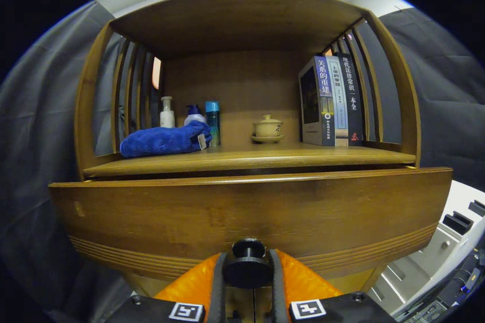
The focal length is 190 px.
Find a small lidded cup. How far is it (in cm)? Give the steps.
Position in the image: (267, 127)
Edge pixels: (253, 129), (281, 128)
Size in pixels = √((281 - 253)² + (129 - 128)²) = 28 px
True size ≈ 7.5 cm
Depth = focal length × true size / size in pixels = 190 × 7.5 / 28 = 50.9 cm
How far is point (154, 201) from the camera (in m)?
0.16
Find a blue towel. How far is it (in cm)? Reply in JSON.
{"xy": [163, 139], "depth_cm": 32.3}
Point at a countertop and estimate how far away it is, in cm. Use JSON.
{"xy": [248, 159], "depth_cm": 22.4}
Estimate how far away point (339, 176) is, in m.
0.16
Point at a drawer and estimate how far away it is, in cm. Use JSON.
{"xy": [248, 214], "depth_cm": 16.5}
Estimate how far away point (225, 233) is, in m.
0.17
